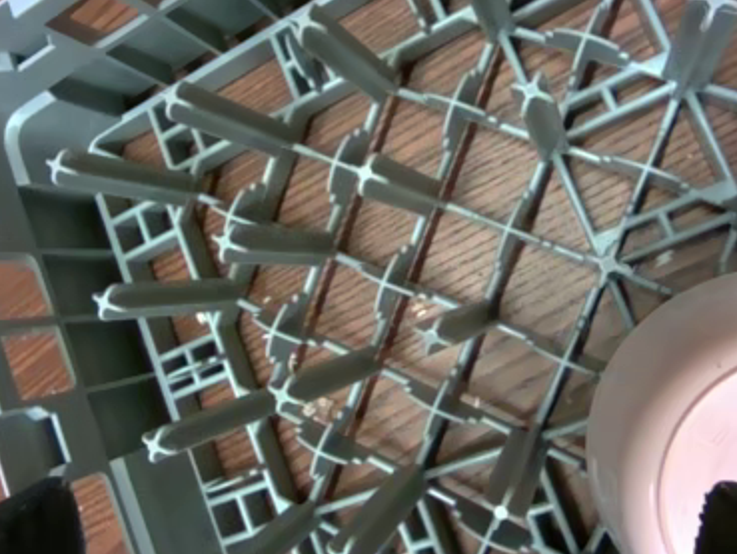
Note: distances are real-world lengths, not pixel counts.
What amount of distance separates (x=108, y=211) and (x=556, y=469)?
0.792 ft

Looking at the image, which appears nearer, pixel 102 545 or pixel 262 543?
pixel 262 543

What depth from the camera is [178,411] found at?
1.032 ft

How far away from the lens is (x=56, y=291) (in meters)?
0.28

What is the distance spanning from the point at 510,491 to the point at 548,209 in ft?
0.37

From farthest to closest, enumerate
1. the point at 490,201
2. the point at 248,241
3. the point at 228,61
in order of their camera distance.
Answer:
the point at 228,61, the point at 490,201, the point at 248,241

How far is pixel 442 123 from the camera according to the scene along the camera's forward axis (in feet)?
0.90

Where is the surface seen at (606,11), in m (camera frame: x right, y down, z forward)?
(0.092, -0.103, 0.247)

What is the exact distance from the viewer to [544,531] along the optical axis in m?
0.26

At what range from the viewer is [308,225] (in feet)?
0.98

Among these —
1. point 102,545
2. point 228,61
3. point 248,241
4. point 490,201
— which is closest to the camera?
point 248,241

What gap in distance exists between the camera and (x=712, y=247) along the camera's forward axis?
23.9cm

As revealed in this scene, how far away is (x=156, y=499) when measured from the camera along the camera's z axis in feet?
0.93

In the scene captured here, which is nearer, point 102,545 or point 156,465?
point 156,465

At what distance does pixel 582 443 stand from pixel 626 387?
7.4cm

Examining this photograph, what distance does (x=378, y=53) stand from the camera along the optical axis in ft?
0.94

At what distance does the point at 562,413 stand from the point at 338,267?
0.12 m

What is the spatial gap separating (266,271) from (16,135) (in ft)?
0.41

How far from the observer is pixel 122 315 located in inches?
9.36

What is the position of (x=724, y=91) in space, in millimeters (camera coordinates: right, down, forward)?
(130, -68, 232)

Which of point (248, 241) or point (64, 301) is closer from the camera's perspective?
point (248, 241)

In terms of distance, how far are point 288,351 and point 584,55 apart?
0.17 metres

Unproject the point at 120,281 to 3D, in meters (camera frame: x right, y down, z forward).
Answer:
(-0.123, 0.002, 0.327)
